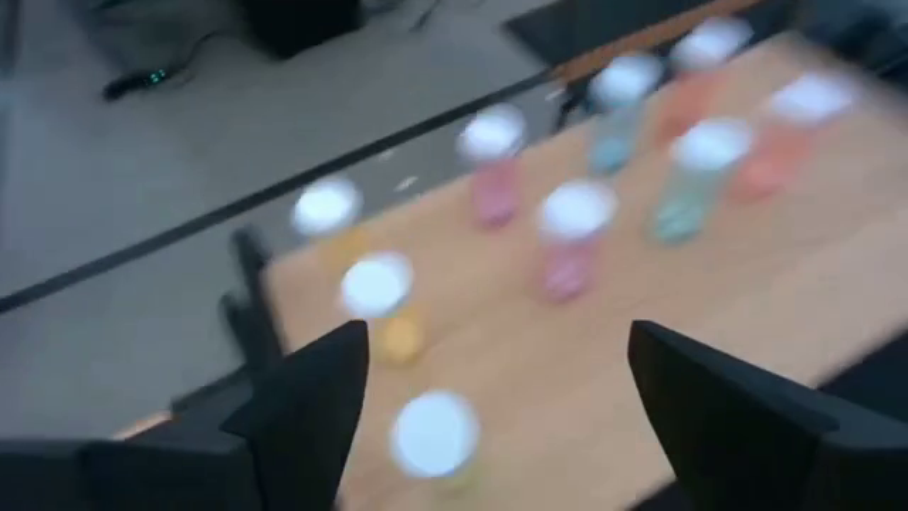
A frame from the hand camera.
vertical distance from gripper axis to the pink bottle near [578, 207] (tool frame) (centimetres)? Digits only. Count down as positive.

-1.0

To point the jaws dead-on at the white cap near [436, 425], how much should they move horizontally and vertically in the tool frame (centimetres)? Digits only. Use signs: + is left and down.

(1.7, 4.7)

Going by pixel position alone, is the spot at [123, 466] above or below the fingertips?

below

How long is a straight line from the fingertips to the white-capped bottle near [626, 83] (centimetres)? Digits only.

18.1

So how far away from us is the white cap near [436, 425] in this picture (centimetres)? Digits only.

15.0

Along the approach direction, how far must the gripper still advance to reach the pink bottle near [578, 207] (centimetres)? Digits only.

9.1

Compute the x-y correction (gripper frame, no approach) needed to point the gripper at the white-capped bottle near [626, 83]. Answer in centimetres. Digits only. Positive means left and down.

(-7.5, -6.1)

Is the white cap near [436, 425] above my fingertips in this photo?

no

